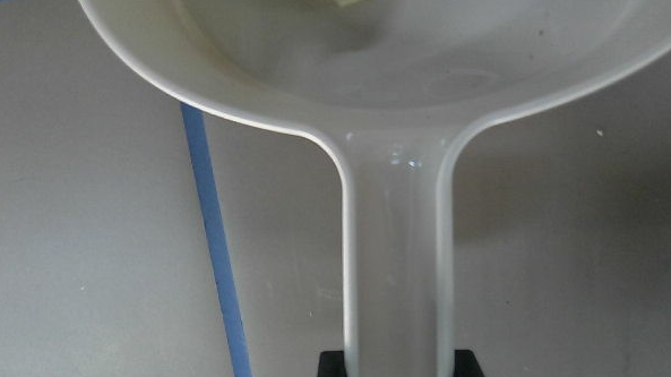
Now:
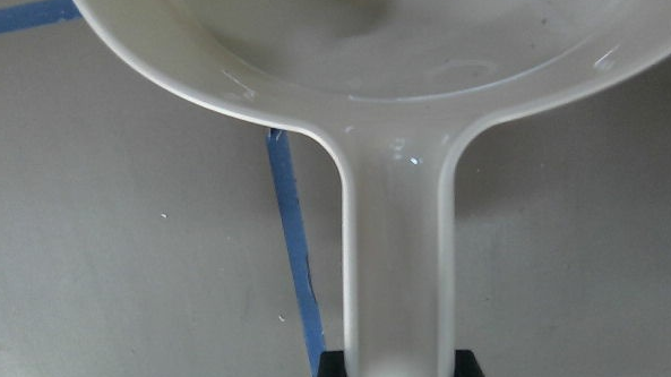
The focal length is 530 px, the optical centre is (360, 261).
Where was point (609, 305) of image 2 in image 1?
out of view
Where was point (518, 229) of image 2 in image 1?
out of view
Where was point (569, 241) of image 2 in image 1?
out of view
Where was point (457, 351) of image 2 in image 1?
on the gripper
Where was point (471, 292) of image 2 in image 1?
out of view
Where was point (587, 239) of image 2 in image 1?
out of view
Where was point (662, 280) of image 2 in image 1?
out of view
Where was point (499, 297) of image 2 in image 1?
out of view
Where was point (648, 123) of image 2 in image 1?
out of view
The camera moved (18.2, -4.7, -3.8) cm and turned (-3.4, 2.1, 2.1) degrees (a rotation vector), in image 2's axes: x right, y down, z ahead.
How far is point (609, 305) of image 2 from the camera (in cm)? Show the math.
Same point in image 1: out of view, so can't triangulate
Depth ≈ 24.5 cm
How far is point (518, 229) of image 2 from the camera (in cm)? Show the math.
Same point in image 1: out of view, so can't triangulate
Depth ≈ 23.8 cm
